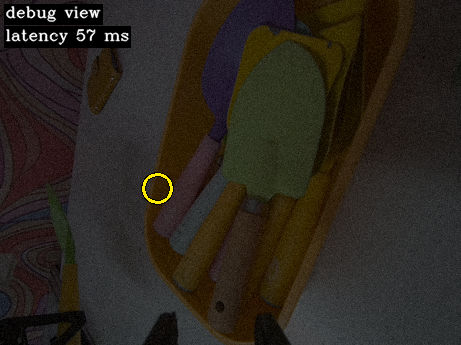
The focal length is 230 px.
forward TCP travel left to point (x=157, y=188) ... 158 mm
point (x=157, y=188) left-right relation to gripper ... Left
